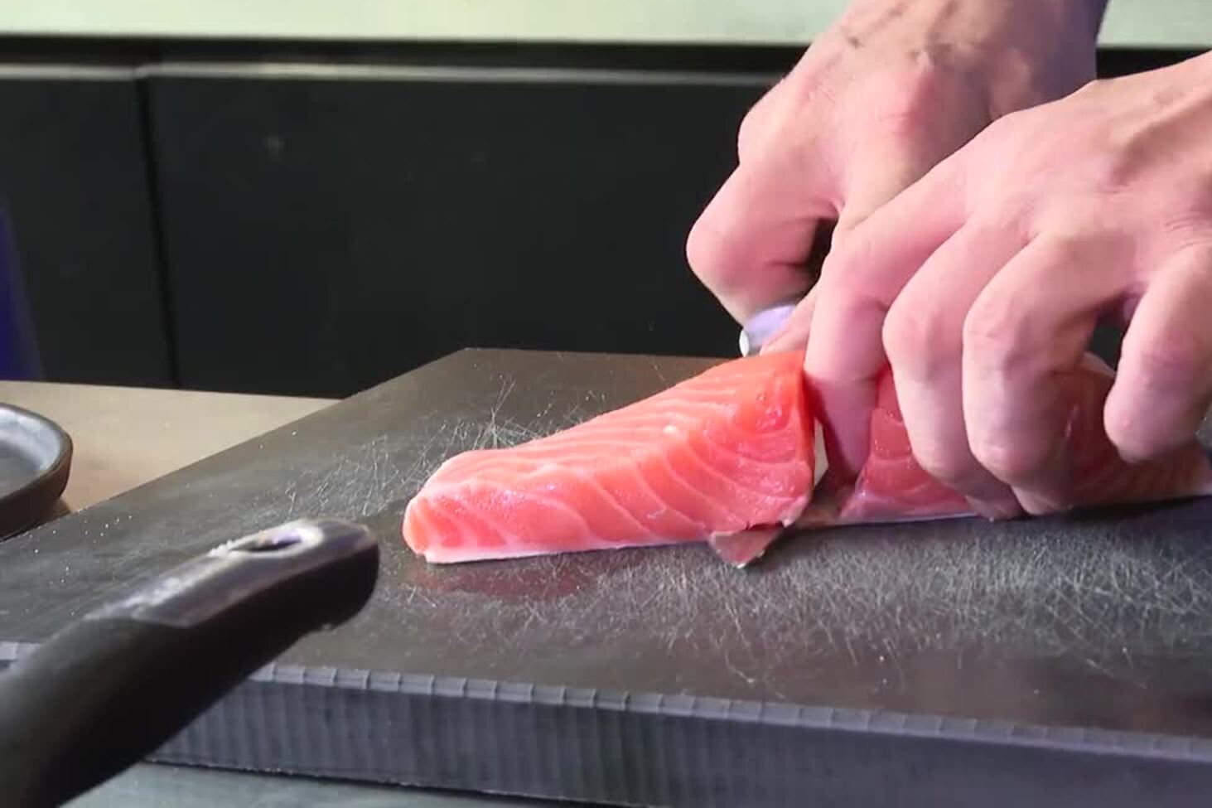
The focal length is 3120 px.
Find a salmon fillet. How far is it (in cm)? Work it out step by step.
Pixel: (734, 472)
Endpoints: (409, 504), (1198, 447)
Size in pixels = sqrt((1198 - 409)^2 + (504 - 447)^2) = 791 px
True size ≈ 22.0 cm
Depth = focal length * true size / size in pixels = 3120 * 22.0 / 791 = 86.8 cm
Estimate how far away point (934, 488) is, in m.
0.86
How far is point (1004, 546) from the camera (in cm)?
84.2
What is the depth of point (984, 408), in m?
0.81
